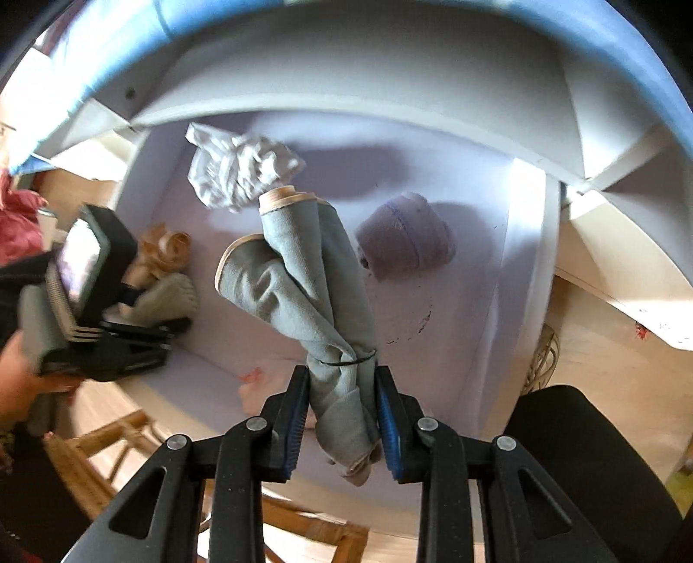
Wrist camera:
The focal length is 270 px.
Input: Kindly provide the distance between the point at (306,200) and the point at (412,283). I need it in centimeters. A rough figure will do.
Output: 16
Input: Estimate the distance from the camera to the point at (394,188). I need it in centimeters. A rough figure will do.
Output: 24
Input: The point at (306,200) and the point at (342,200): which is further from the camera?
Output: point at (342,200)
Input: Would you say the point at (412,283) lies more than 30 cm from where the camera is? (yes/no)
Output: no
